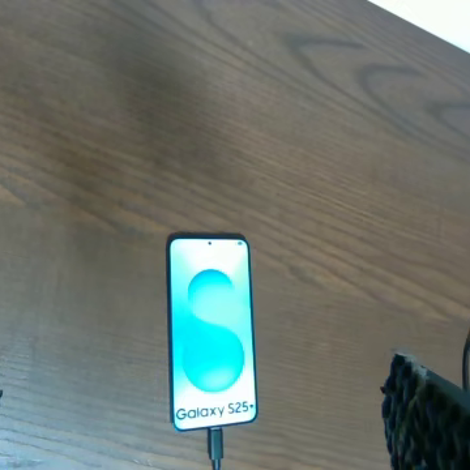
The camera's distance to the phone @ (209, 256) comes out to 0.37m.
The arm's lateral step to align the jaws with the phone is 0.01m to the right.
